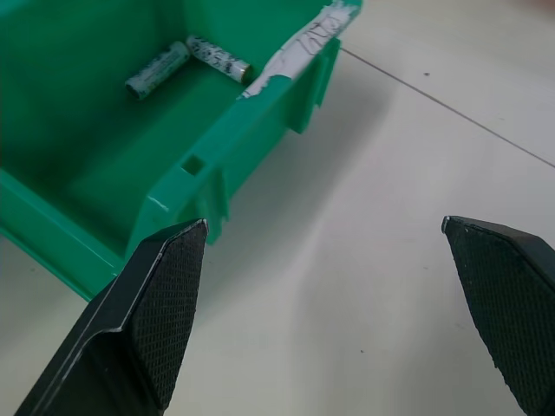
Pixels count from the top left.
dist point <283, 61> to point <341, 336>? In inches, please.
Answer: 5.6 inches
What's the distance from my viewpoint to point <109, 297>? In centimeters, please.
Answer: 6.2 centimeters
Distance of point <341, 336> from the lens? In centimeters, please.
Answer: 18.2 centimeters
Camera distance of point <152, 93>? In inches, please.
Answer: 9.8 inches
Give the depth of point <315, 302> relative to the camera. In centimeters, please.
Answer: 19.1 centimeters
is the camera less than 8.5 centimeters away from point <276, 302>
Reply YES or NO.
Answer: NO
